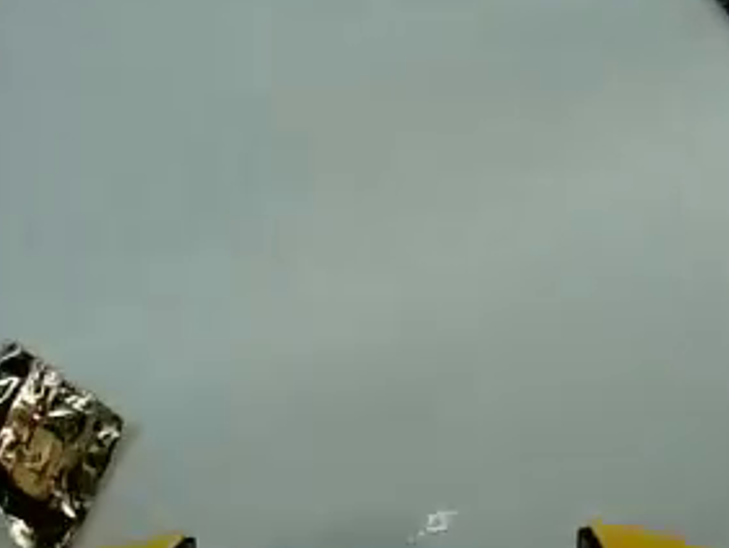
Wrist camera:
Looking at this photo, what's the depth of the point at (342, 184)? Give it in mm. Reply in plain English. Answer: The depth is 200 mm.
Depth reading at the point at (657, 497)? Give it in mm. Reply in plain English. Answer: Maybe 159 mm.
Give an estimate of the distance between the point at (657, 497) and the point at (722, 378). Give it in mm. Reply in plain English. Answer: My estimate is 54 mm.
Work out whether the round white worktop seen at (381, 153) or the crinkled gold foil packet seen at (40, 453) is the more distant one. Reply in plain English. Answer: The round white worktop is more distant.
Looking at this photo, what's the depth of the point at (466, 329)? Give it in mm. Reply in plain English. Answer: The depth is 181 mm.
